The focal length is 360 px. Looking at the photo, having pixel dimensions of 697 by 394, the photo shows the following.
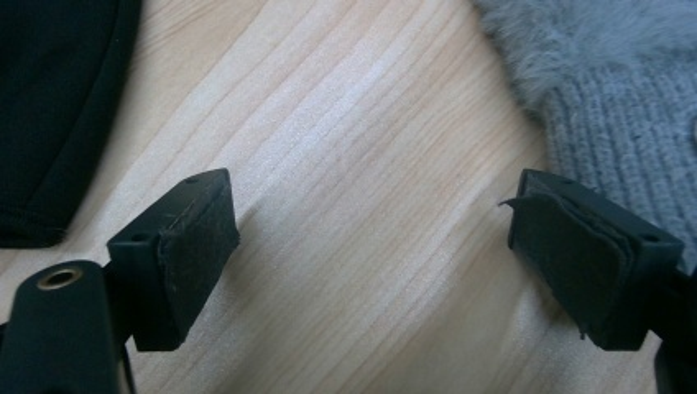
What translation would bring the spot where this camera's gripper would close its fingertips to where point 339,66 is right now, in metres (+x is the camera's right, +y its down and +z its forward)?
(-0.013, -0.047, 0.010)

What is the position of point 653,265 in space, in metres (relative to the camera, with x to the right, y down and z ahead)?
(0.051, 0.011, 0.060)

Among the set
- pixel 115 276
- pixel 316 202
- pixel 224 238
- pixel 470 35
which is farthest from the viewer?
pixel 470 35

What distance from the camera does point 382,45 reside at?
0.411ft

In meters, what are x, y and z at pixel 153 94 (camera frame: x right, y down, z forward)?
(-0.065, -0.034, 0.118)

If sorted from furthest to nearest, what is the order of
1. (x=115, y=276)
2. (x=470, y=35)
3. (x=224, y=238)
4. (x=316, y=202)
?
(x=470, y=35) → (x=316, y=202) → (x=224, y=238) → (x=115, y=276)

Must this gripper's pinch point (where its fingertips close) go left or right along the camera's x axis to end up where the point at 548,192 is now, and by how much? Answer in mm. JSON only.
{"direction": "right", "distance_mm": 35}

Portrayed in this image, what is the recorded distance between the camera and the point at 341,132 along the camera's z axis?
11.4 cm

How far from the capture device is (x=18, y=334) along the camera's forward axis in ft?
0.157

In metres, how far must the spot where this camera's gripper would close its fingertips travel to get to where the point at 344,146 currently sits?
0.021

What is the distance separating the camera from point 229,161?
110 millimetres

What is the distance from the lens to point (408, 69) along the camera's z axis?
0.400 feet

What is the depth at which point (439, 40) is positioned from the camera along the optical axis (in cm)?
12.6

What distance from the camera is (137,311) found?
62 millimetres

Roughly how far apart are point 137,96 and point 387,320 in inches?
4.20

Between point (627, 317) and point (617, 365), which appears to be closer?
point (627, 317)

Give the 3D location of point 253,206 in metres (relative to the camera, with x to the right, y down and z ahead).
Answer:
(-0.028, 0.003, 0.106)

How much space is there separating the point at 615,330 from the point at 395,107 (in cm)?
8.2

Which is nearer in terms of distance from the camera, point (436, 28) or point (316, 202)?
point (316, 202)

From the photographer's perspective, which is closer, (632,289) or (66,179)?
(632,289)

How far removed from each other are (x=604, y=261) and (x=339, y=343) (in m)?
0.063

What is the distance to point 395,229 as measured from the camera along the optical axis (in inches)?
4.09

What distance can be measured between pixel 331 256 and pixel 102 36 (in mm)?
102

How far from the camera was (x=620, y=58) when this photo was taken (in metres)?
0.102

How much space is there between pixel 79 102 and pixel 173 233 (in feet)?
0.238

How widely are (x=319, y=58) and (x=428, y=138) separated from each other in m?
0.047

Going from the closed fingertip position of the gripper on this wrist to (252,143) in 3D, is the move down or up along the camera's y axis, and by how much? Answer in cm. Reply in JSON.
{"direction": "up", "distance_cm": 1.9}
